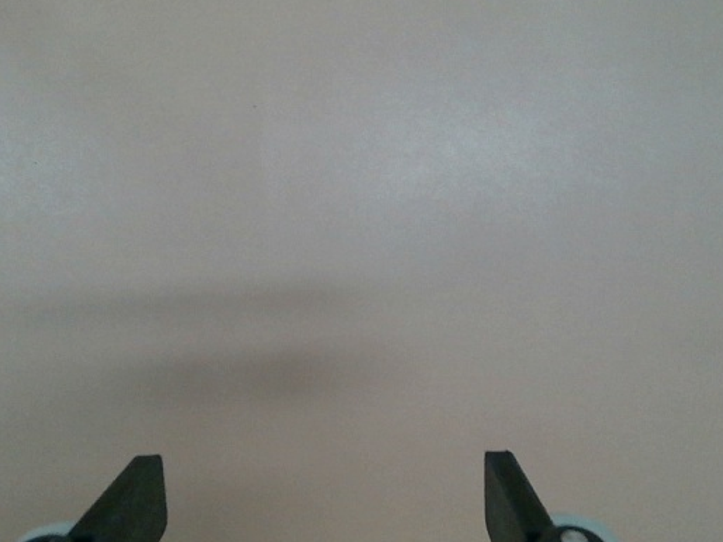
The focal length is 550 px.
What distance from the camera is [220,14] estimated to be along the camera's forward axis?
562 mm

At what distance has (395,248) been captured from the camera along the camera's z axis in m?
0.588

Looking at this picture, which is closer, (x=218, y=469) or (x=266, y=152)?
(x=266, y=152)

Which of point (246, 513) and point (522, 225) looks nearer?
point (522, 225)

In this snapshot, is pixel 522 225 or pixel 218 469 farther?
pixel 218 469

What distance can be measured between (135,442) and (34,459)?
122 mm

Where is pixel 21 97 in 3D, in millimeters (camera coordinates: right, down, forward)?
(-365, -186, 576)

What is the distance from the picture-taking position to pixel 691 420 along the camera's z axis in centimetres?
60.6

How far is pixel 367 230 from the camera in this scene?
0.586 metres

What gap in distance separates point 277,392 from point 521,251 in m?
0.309

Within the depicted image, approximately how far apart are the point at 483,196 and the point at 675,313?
0.248 meters

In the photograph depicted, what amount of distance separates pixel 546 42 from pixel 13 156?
0.582 metres

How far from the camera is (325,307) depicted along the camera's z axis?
1.960 feet

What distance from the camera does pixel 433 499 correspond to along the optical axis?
2.041 feet

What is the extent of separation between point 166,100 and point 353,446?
1.411ft

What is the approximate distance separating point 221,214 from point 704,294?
1.743 feet

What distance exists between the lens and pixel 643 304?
59.1 cm

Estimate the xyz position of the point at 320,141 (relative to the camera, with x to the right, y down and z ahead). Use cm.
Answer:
(-4.4, -13.7, 57.6)

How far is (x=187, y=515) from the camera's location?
24.81 inches

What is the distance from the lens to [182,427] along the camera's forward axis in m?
0.617

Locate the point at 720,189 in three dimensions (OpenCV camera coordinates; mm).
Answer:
(383, -87, 574)
